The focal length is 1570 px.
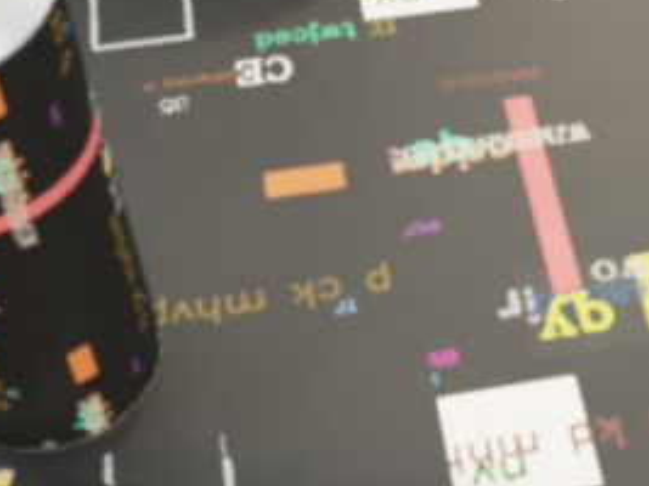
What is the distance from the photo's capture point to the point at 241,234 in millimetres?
436

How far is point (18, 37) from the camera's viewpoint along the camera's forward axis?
30.2cm

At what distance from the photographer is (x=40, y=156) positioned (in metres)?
0.323

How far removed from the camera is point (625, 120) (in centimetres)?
45.0
